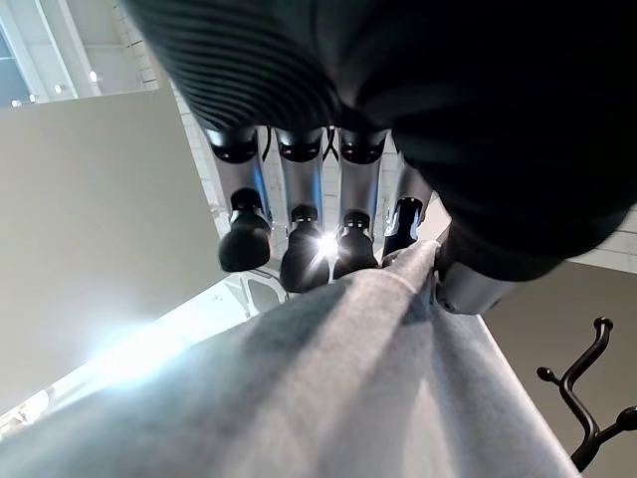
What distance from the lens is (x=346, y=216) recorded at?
153 mm

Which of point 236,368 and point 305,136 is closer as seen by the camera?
point 236,368

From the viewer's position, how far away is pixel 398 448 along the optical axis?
7.3 cm

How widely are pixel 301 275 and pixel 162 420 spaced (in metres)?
0.082

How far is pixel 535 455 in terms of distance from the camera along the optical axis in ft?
0.260

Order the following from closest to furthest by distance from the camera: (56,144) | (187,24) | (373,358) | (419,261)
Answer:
(187,24) < (373,358) < (419,261) < (56,144)

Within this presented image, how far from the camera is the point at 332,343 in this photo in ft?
0.276

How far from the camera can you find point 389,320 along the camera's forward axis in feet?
0.308

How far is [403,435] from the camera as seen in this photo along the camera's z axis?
7.5cm

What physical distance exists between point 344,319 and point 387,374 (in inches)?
0.74

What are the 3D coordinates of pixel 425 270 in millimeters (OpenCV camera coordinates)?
(36, 5, 111)

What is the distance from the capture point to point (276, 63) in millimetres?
67

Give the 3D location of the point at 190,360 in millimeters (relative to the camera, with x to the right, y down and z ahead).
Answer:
(-34, 26, 78)

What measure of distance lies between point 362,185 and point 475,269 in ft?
0.228

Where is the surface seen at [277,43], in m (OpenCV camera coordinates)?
(-0.010, -0.042, 0.062)

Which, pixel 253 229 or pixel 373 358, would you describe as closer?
pixel 373 358

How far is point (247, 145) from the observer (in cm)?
12.0

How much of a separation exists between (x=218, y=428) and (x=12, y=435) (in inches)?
1.70

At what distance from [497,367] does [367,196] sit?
87 millimetres

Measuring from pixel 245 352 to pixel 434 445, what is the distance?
0.174 feet

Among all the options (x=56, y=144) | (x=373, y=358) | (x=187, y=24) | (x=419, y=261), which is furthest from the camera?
(x=56, y=144)

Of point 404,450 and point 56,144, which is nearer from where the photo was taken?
point 404,450

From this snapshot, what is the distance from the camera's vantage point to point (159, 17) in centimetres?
6.2
